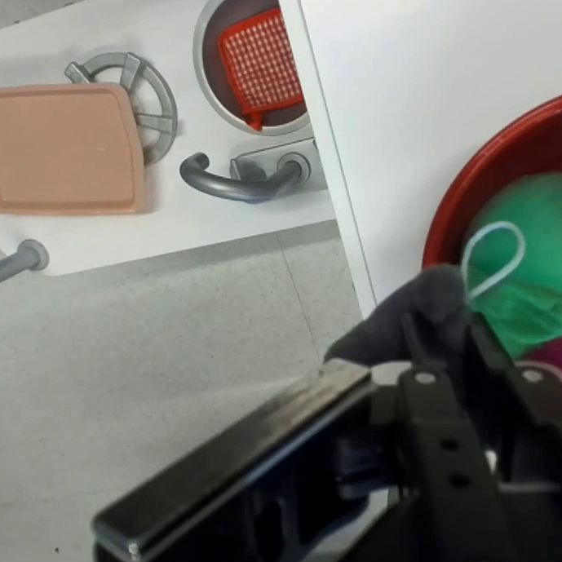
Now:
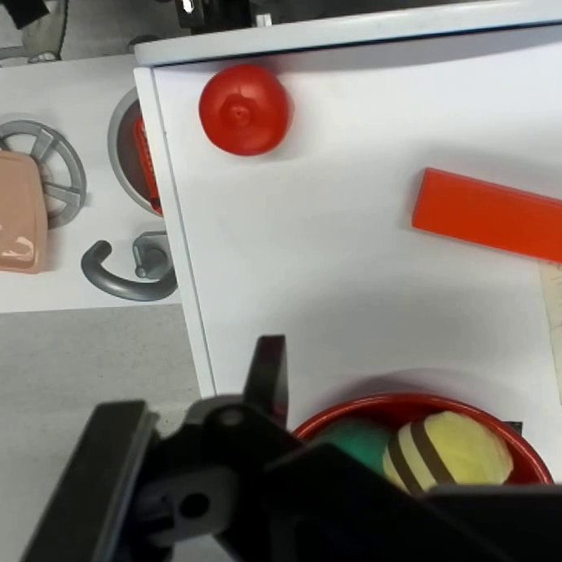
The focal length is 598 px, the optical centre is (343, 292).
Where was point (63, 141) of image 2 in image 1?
[149, 67]
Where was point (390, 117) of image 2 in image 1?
out of view
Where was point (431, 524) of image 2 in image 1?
on the gripper
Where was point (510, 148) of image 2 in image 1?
out of view
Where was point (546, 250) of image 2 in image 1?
out of view
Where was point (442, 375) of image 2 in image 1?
out of view
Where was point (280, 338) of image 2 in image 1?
moved
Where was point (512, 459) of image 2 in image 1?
out of view
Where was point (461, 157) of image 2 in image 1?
out of view
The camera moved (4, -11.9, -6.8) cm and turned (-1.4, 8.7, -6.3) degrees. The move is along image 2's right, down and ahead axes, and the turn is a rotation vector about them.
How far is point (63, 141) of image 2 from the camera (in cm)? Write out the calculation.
Same point in image 1: (149, 67)
Lens distortion: small
Corrected for the turn = (149, 67) rotated by (1.4, -8.7, 6.3) degrees = (70, 9)
Shift in y = 9 - 141 = -132 px
Pixels from centre = 9 - 292 = -283 px
Depth = (focal length · move down - pixels from centre · move ahead) / shift = (598 · (-11.9) - (-283) · (-6.8)) / (-132) = (-7116.2 - 1924.4) / (-132) = -9040.6 / (-132) = 68.5 cm
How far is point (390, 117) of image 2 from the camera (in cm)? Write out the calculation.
Same point in image 1: out of view, so can't triangulate
Depth ≈ 29.1 cm
